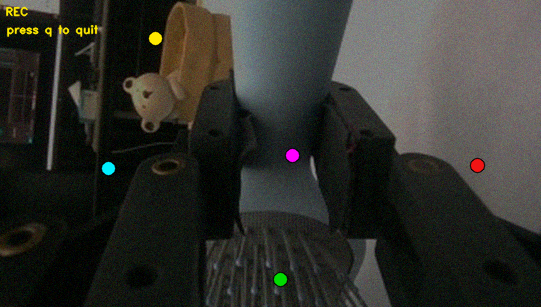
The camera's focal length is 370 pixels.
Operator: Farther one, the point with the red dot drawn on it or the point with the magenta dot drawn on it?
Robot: the point with the red dot drawn on it
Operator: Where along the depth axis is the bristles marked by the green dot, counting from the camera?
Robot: approximately 9.0 cm
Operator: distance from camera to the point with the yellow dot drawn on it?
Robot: approximately 166.5 cm
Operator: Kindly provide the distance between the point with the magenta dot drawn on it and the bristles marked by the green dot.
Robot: approximately 3.0 cm
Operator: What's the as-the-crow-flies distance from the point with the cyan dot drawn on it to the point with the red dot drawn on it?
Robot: approximately 117.2 cm
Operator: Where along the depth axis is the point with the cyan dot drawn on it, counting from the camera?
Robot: approximately 114.8 cm
